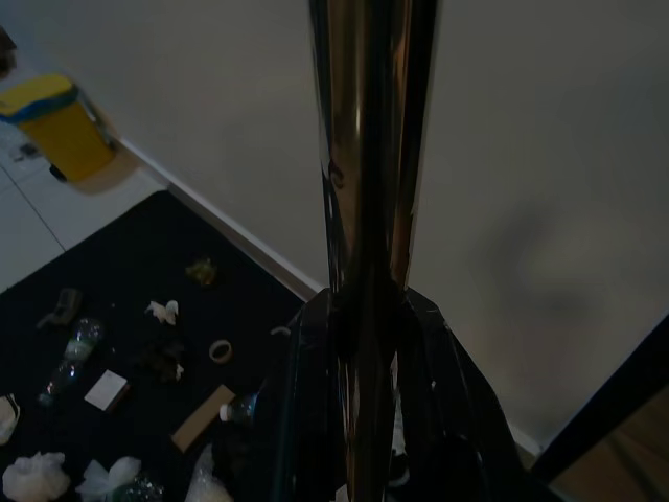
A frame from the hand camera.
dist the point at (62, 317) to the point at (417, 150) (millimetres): 1055
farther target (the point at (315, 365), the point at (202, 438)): point at (202, 438)
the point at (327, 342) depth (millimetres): 77
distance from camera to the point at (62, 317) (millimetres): 920
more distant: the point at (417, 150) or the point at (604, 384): point at (604, 384)
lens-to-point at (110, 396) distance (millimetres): 800
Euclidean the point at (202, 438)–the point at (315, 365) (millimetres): 781
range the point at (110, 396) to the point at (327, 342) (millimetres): 876
